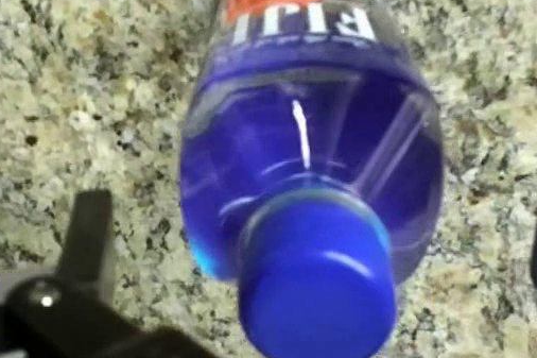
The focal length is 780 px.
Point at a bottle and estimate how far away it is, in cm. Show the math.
Location: (316, 151)
Edge pixels: (181, 125), (439, 210)
Size in the image = sqrt((439 - 181)^2 + (210 - 125)^2) = 272 px
True size ≈ 6.4 cm
Distance from the camera = focal length * true size / size in the image = 780 * 6.4 / 272 = 18.4 cm
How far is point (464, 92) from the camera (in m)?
0.31
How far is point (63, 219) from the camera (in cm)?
35.4
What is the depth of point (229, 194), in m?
0.18
